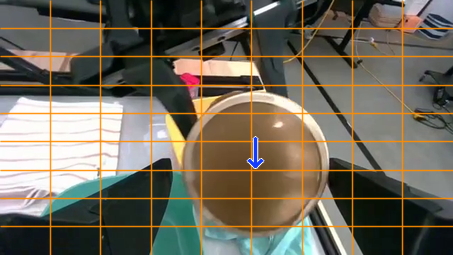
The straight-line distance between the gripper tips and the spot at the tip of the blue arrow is 1.1 centimetres.
